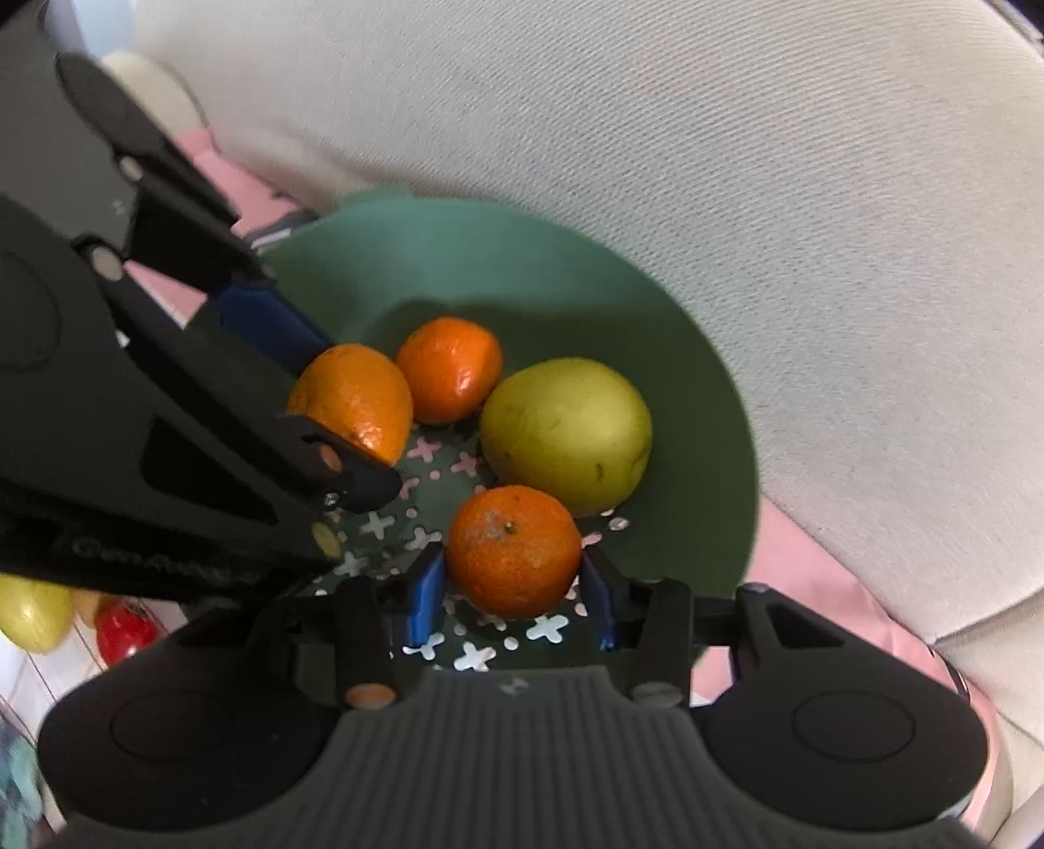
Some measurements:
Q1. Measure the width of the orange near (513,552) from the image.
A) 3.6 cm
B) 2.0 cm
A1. A

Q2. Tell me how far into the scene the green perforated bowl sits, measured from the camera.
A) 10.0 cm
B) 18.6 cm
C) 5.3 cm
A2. B

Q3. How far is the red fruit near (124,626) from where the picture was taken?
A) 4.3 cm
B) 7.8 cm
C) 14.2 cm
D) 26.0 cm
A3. C

